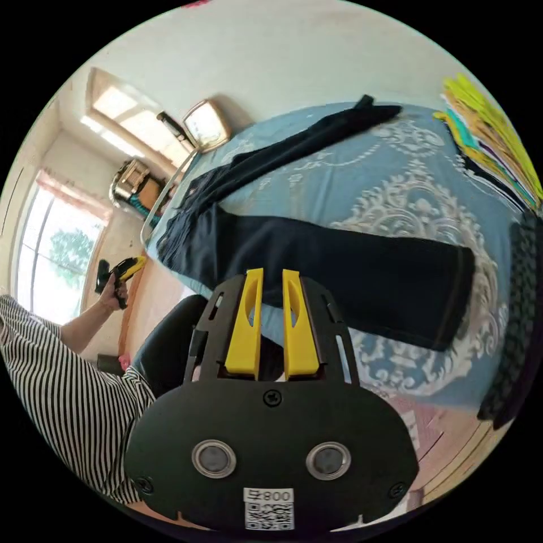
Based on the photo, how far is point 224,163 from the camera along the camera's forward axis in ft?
2.877

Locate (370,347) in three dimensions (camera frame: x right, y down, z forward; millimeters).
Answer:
(191, 141, 259)

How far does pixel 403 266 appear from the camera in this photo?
266 millimetres

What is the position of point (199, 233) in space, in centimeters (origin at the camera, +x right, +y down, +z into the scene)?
(-34.5, -19.8, 68.2)

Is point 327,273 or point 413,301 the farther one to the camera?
point 327,273

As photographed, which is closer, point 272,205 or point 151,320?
point 272,205

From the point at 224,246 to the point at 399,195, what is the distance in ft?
1.880

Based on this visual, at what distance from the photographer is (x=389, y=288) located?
10.71 inches

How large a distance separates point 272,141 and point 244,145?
0.897 feet

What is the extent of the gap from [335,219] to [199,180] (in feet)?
3.472

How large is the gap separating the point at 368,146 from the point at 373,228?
1.221ft

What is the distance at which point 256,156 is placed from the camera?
2.070 ft

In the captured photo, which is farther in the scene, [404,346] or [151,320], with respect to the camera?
[151,320]

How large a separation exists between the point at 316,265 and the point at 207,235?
19.14 inches

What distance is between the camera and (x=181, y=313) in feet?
1.628

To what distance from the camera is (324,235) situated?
0.380 metres

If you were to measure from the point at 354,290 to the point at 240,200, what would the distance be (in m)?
0.576

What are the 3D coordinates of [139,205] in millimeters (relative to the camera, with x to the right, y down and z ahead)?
(-2528, -1321, 2189)

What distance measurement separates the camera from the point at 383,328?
0.257 m

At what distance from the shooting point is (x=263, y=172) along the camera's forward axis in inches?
24.08

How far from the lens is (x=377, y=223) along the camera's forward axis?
1.073ft

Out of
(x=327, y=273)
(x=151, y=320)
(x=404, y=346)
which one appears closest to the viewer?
(x=404, y=346)

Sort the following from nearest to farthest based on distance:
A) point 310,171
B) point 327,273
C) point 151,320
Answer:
point 327,273
point 310,171
point 151,320
